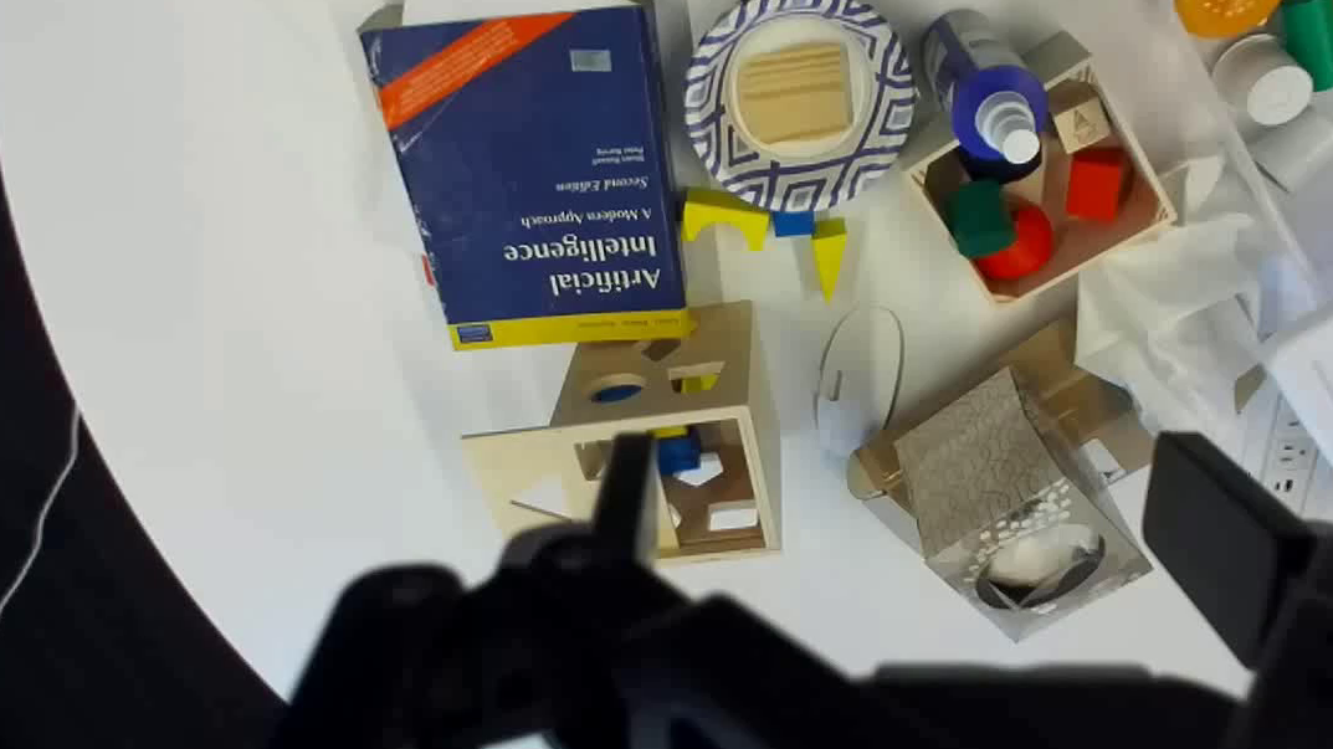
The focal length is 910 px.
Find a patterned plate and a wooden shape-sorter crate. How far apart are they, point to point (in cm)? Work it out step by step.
Patterned plate: at (721, 137), depth ~ 62.9 cm
Wooden shape-sorter crate: at (671, 374), depth ~ 64.9 cm
Offset across the image ~ 16.8 cm
Depth offset = 64.9 - 62.9 = 2.0 cm
Total distance = sqrt(offset across the image**2 + depth offset**2) = sqrt(16.8**2 + 2.0**2) = 16.9 cm
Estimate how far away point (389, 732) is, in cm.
8.6
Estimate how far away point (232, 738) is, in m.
2.230
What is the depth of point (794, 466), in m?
0.825
